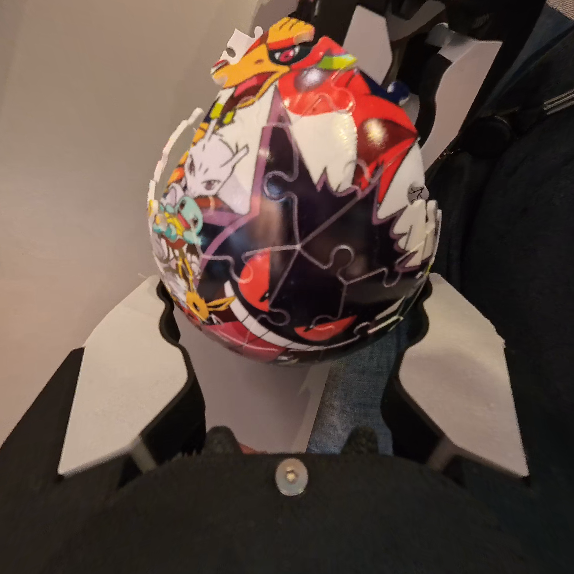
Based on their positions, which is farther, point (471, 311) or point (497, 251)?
point (497, 251)

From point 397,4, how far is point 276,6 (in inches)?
4.20

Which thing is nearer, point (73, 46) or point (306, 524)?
point (306, 524)

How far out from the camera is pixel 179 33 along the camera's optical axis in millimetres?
168

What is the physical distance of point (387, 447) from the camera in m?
0.245

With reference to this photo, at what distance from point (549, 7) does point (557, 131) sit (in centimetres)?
19.1

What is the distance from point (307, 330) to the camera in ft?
0.269

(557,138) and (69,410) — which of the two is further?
(557,138)

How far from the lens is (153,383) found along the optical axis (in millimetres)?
71

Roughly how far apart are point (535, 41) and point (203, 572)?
0.395 metres

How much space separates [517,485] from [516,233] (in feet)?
0.582

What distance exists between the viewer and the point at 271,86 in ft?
0.220

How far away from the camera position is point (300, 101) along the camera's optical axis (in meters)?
0.065

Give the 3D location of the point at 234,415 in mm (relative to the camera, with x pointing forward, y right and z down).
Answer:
(216, -41, 102)

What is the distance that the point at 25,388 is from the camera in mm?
179

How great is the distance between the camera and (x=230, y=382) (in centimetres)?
21.1

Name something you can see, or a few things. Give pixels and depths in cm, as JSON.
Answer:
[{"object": "pale grey table", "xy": [57, 139], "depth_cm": 16.3}, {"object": "puzzle ball", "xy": [295, 209], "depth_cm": 6.7}]

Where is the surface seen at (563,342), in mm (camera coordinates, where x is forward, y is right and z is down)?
(159, 166, 33)
